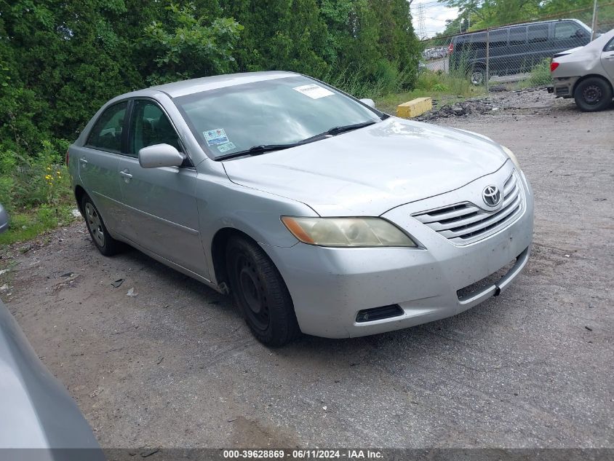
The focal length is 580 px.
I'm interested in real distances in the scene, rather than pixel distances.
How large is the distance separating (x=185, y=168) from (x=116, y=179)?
3.95ft

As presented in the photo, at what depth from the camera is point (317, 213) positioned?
309cm

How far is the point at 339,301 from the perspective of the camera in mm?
3057

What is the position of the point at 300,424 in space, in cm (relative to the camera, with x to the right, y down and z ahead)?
(-3, 98, 291)

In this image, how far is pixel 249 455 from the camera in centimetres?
276

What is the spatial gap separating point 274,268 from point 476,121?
925 cm

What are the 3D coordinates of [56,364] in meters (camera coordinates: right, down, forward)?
(-1.68, 0.89, 3.87)

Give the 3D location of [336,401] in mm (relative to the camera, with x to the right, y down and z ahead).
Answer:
(156, 905, 3065)

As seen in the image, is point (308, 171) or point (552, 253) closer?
point (308, 171)

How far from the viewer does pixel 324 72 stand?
13430 millimetres

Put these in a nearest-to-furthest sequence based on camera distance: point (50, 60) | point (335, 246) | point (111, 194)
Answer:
point (335, 246) → point (111, 194) → point (50, 60)

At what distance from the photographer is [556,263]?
4.35m

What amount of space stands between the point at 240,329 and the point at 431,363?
136 cm

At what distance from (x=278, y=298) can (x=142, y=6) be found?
8326mm

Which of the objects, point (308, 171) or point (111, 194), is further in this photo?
point (111, 194)

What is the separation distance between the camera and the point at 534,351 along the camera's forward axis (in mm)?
3266

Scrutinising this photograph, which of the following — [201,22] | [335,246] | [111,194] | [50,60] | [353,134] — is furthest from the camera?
[201,22]

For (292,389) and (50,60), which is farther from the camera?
(50,60)

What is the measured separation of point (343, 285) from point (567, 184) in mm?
4370

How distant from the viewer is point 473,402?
2897 mm

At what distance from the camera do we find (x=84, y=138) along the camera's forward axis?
5.75 metres

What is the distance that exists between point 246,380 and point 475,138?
2.41 m

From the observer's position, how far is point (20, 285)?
5.49m
